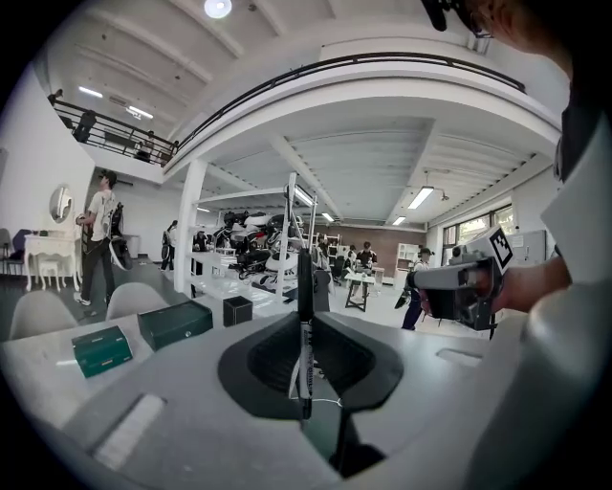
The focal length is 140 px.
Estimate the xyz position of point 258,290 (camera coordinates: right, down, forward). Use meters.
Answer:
(-0.697, 0.709, 2.030)

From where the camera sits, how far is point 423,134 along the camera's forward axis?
126.0 centimetres

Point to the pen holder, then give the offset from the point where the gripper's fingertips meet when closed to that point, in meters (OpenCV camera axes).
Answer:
(237, 311), offset (-0.270, 0.212, 0.386)

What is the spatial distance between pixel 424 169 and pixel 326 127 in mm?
1922

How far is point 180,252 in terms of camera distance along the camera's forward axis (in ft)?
6.70

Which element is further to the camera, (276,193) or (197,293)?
(197,293)

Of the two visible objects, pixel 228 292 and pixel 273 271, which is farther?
pixel 228 292

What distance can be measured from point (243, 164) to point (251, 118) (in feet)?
4.99

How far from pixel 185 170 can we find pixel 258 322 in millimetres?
4011

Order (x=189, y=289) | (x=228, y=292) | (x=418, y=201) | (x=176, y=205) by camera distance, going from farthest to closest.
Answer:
(x=176, y=205), (x=418, y=201), (x=189, y=289), (x=228, y=292)

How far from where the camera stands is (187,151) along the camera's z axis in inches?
85.93

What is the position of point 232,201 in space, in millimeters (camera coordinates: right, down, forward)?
(-997, -569, 1819)

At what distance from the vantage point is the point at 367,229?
5301 mm

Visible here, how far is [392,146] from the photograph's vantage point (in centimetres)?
172.3

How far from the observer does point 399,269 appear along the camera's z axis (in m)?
4.85

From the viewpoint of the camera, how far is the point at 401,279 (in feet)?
15.93

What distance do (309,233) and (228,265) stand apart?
1.04 metres

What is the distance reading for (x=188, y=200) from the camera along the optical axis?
2.07m
